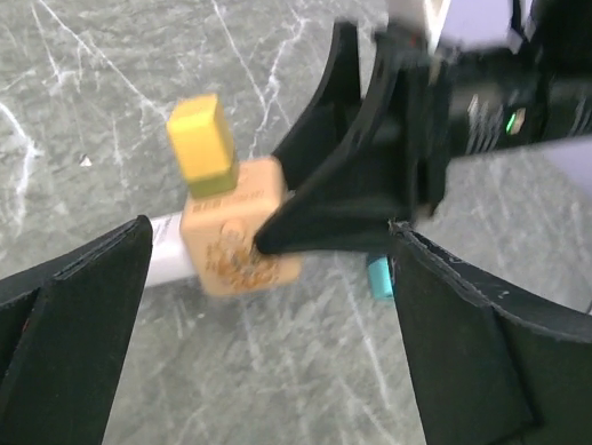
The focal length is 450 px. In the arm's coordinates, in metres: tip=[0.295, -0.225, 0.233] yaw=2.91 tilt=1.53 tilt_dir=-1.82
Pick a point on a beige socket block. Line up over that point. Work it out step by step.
Beige socket block: pixel (221, 224)
Going straight down, the gripper lands at: (156, 376)
Offset right in the image: about -0.001 m
Offset up in the image: about 0.042 m
Image right, in the arm's axes = (cos(yaw), sin(yaw)) = (cos(2.91), sin(2.91)) = (-0.973, 0.230)
Image up, in the arm's axes = (-sin(yaw), cos(yaw)) = (-0.230, -0.973)
Move = offset right * image right + offset up * image up = -0.001 * (-0.973, 0.230) + 0.042 * (-0.230, -0.973) = (-0.009, -0.041) m
Goal = tip + move = (0.295, -0.225) + (-0.009, -0.041) = (0.286, -0.266) m
Distance to move = sqrt((-0.009)^2 + (-0.041)^2) = 0.042 m
Lined up to begin with (within 0.02 m)? 0.042 >= 0.02, so no
